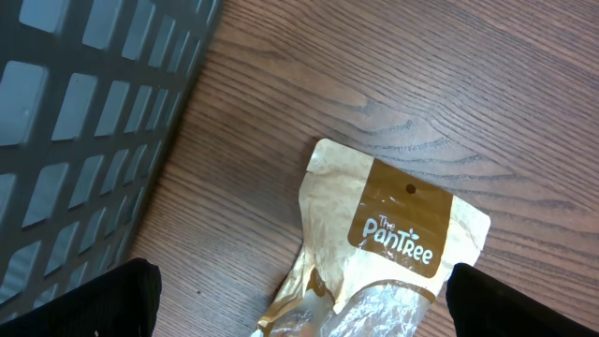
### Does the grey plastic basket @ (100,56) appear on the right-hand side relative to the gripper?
no

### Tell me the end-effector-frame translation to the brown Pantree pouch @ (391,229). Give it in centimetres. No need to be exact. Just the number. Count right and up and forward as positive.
(6, -6, 10)

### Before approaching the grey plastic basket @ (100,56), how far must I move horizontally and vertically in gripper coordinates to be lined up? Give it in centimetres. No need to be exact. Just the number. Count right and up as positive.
(-7, 6)

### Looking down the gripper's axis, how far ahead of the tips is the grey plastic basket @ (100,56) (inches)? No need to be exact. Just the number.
2

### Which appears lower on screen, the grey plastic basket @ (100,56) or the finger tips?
the finger tips

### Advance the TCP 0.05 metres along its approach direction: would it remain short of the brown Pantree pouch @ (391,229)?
yes

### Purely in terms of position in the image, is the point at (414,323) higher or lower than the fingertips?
lower

